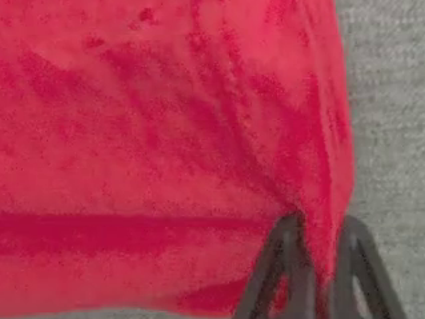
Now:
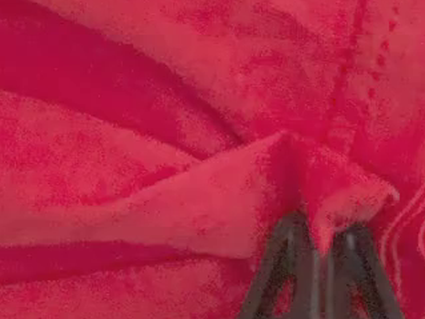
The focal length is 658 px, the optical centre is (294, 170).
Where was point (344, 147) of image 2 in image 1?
out of view
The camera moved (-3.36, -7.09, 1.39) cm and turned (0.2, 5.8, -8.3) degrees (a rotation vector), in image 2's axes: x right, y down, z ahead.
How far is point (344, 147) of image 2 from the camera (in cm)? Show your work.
In image 1: out of view, so can't triangulate
Depth by eye ~ 9.8 cm
